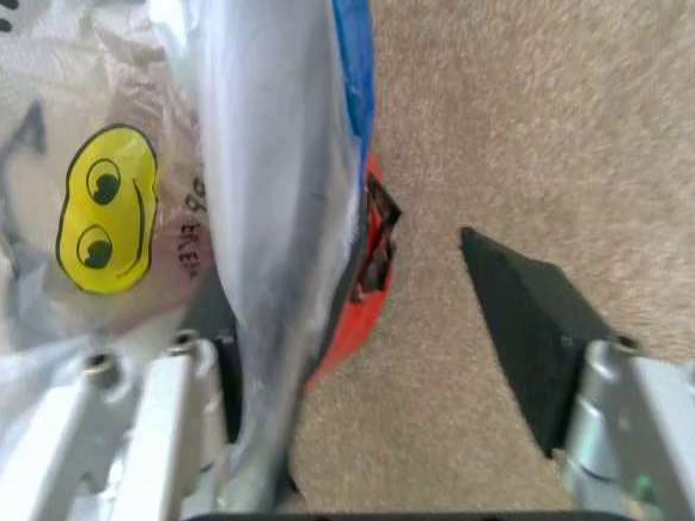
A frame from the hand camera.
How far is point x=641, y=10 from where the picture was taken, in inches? Roughly 11.9 in.
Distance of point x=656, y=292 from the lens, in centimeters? That's 29.3 cm.
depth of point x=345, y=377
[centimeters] Roughly 36.4 cm.
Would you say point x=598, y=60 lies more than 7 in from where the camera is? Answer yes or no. Yes
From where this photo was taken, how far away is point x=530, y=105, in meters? I'd say 0.327 m.
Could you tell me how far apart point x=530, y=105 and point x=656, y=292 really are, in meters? Roughly 0.141 m.
